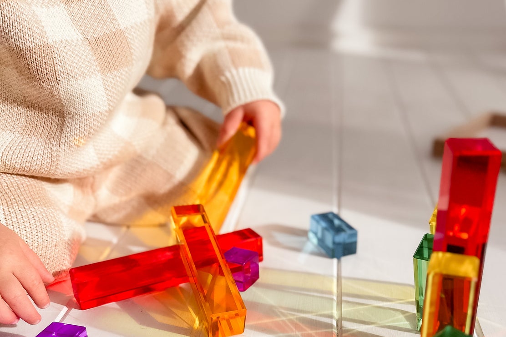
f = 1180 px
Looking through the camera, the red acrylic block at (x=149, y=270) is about 76.1 cm away.
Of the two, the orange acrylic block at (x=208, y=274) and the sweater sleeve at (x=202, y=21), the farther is the sweater sleeve.
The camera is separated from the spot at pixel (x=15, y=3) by 74.4 cm.
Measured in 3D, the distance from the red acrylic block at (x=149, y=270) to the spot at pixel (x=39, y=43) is 16.3 cm.
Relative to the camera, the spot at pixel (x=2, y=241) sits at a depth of 71.9 cm.
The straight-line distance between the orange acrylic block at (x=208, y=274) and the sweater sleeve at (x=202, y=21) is 25.7 cm.
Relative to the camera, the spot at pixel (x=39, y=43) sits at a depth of 76.2 cm.
